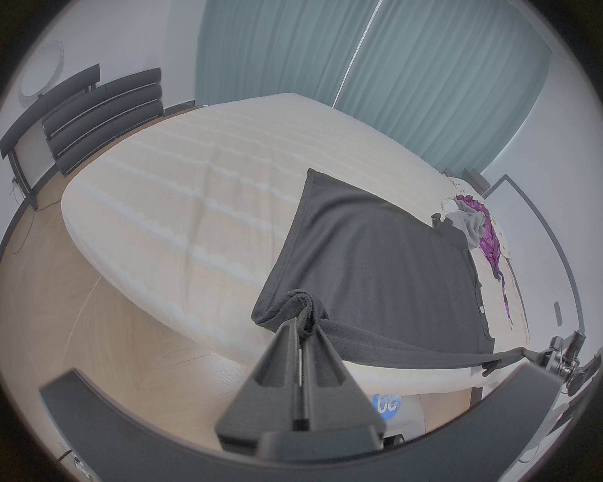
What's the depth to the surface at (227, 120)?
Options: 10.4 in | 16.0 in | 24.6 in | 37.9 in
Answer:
16.0 in
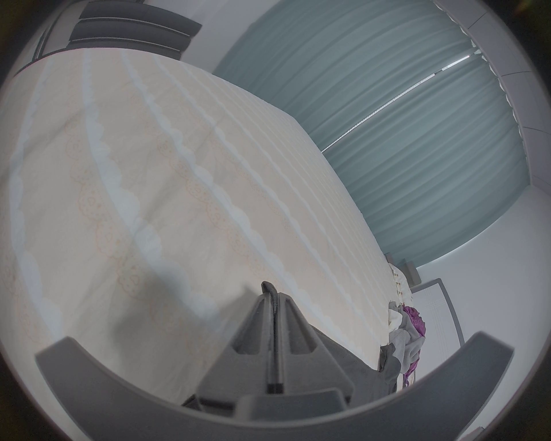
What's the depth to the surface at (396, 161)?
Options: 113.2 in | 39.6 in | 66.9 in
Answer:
39.6 in
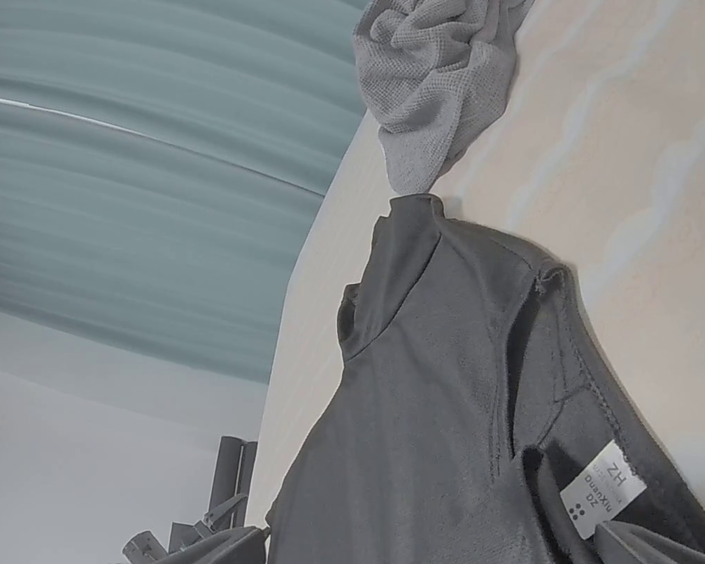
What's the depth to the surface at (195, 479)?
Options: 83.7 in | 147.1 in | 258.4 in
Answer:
83.7 in
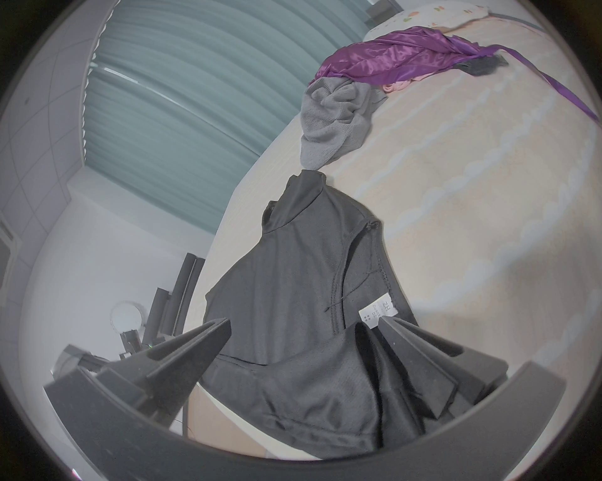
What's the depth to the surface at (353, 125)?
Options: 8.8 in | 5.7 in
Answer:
8.8 in
